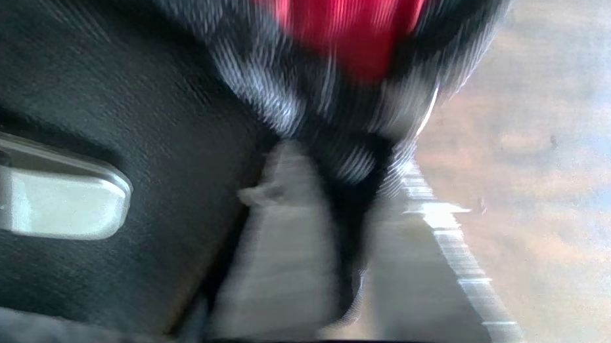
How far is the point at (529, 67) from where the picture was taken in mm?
250 millimeters
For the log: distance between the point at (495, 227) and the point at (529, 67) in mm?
150 millimeters
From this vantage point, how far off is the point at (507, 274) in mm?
401 millimeters
